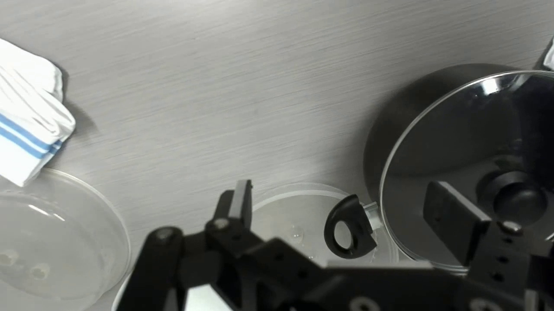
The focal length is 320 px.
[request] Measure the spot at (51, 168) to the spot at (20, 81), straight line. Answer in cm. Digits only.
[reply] 12.8
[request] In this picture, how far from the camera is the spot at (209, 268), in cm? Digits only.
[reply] 11.3
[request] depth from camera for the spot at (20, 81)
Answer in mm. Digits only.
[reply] 402
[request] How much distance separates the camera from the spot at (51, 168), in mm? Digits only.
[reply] 461
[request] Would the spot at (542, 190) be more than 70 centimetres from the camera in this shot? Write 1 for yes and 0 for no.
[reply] 0
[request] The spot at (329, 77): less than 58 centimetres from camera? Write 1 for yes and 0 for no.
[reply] 1
